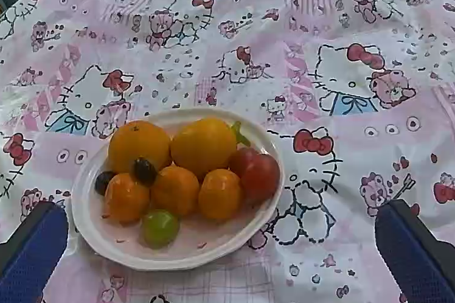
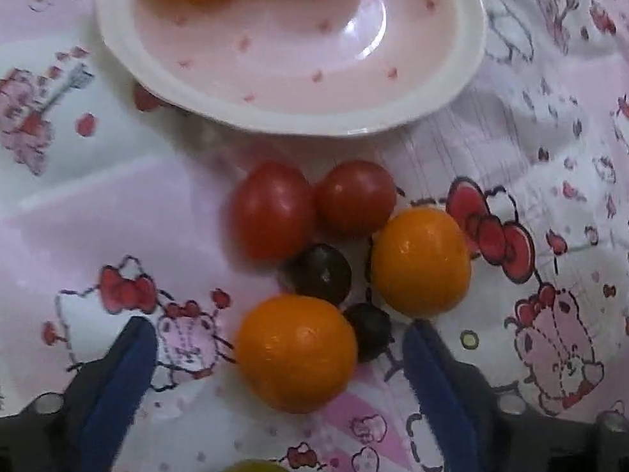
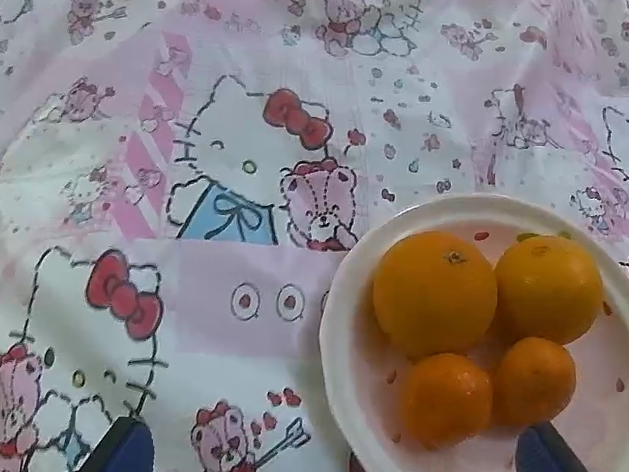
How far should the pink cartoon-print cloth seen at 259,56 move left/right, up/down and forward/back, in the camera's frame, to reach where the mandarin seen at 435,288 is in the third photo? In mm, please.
right 99 mm; down 168 mm; back 102 mm
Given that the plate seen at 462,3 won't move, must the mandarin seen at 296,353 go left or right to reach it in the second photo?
right
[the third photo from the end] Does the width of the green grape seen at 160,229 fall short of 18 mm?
no
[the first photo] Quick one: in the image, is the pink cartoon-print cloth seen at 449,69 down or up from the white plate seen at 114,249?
up
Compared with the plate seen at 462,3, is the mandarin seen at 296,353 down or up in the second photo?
down
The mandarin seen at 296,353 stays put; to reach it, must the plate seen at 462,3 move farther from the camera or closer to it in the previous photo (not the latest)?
closer
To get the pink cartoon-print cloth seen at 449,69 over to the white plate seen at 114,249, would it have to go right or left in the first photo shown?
left
